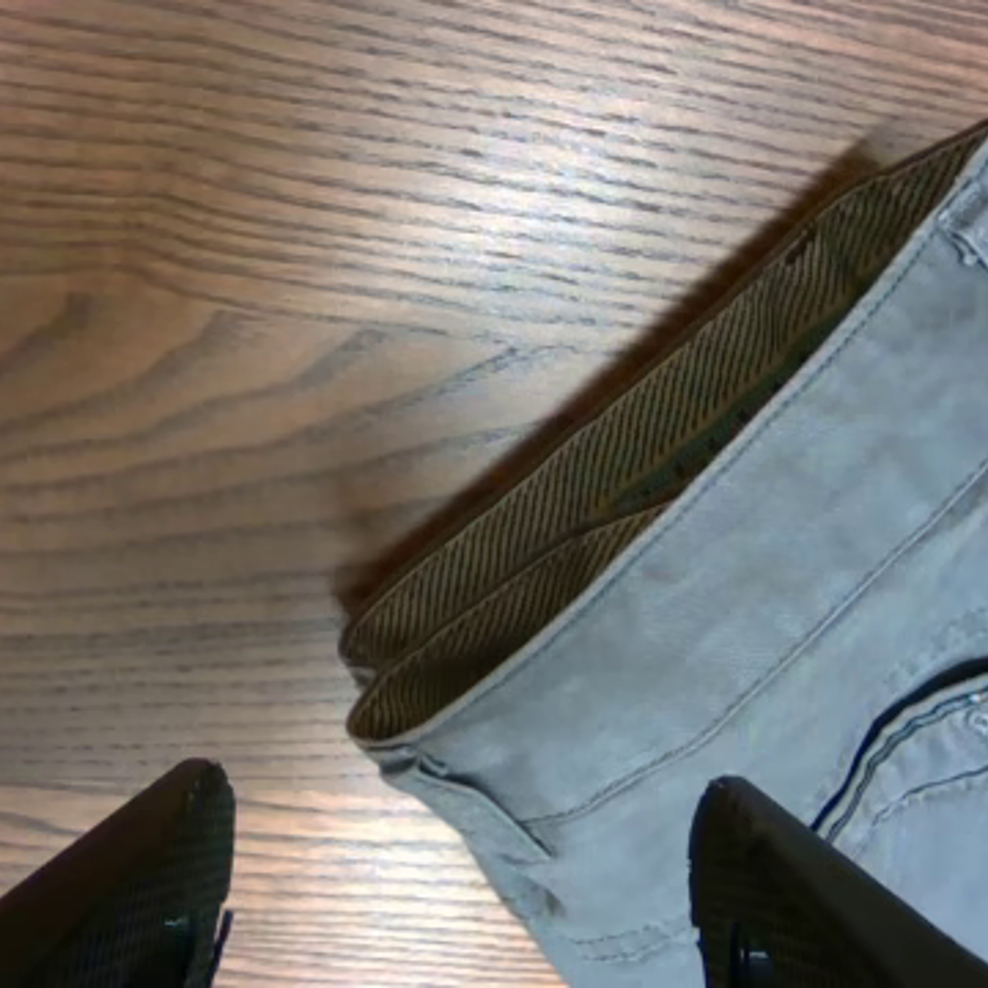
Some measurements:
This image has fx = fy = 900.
lateral correction for the grey cloth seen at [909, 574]: Right
the grey cloth along-axis distance ahead of gripper: 11 centimetres
